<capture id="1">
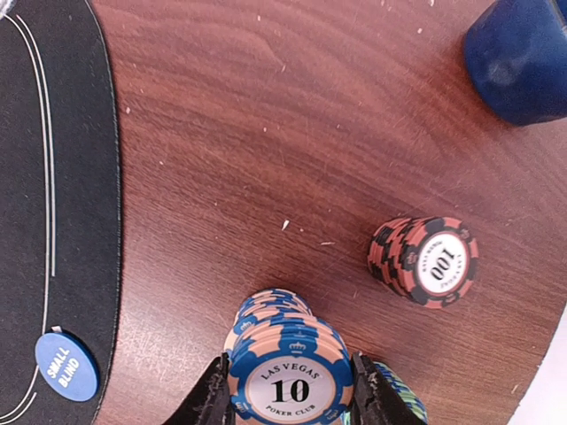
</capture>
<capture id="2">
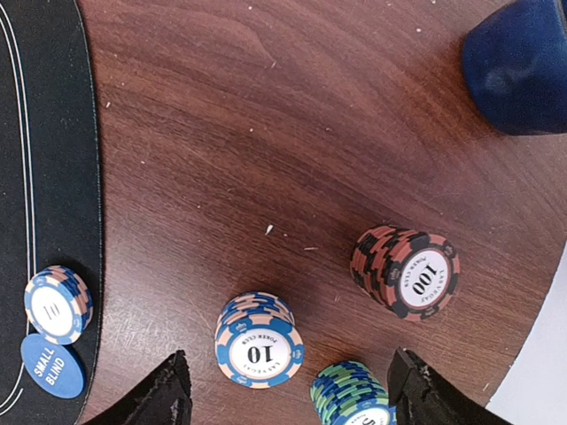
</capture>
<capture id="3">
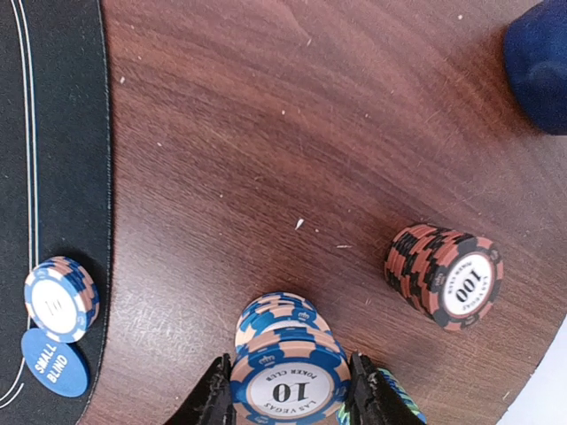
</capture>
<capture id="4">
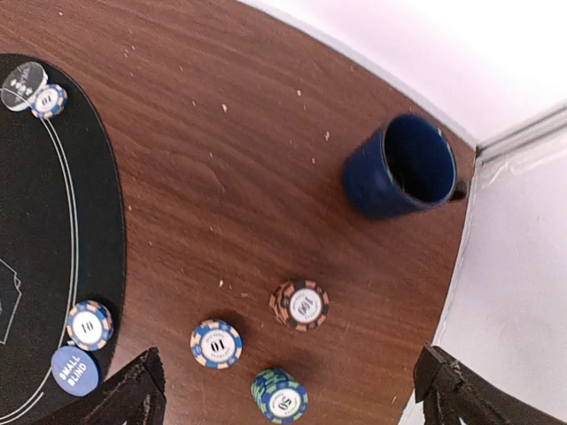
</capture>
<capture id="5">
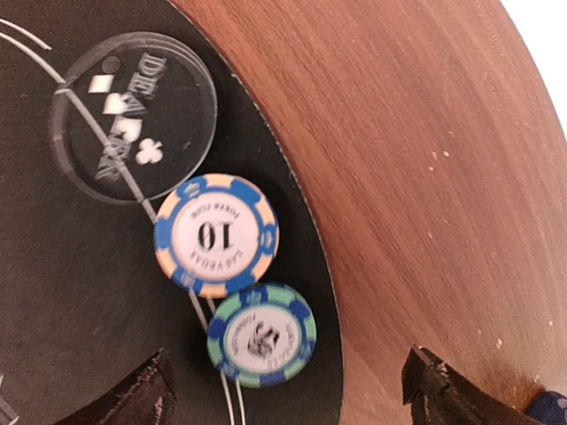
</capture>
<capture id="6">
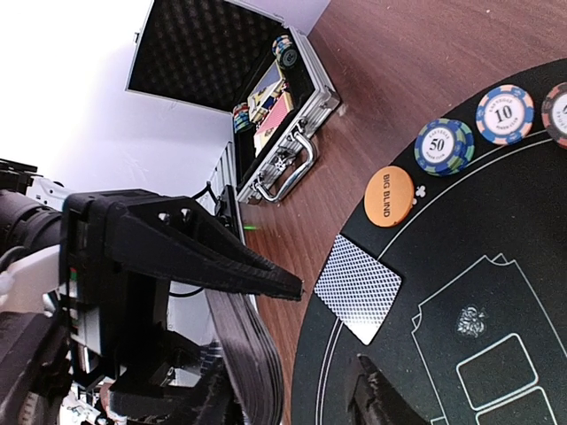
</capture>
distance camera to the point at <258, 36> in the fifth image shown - 10.5 cm
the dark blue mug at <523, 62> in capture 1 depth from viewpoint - 11.1 cm
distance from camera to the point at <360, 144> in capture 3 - 13.2 cm
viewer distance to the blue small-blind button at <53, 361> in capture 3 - 12.0 cm
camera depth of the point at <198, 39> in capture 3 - 11.8 cm
